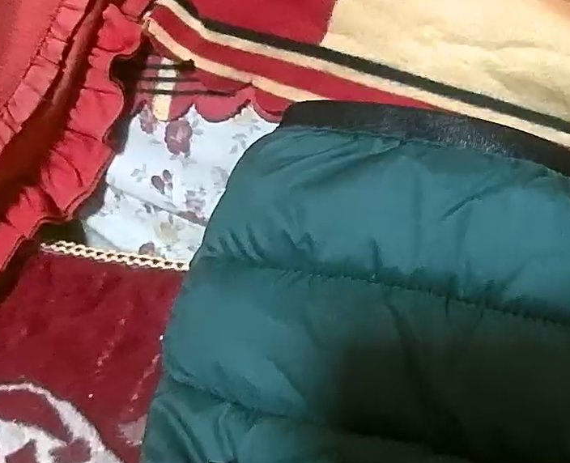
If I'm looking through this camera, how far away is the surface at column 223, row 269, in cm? Somewhere near 13.7 centimetres.
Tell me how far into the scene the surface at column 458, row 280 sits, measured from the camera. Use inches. It's about 4.5 inches away.
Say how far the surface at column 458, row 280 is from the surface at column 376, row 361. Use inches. Looks like 1.1 inches.
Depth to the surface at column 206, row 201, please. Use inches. Its depth is about 11.0 inches.
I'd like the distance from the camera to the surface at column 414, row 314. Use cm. The surface at column 414, row 314 sits about 11.2 centimetres away.
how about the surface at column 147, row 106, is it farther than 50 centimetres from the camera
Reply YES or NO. NO
